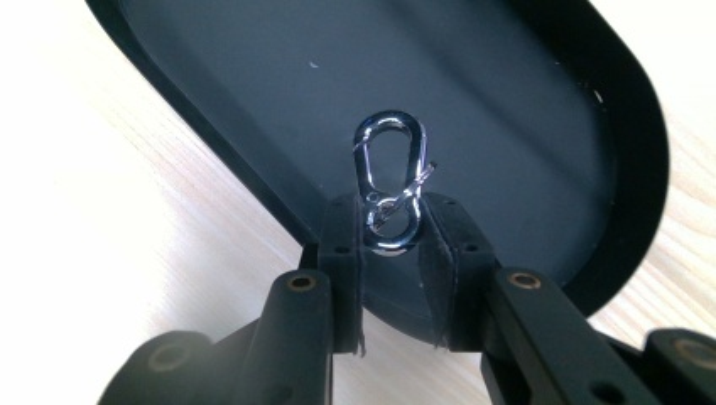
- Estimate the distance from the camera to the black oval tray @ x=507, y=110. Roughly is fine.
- ~18 cm
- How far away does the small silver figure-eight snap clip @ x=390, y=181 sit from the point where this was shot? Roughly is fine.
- ~18 cm
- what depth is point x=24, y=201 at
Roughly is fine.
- ~18 cm
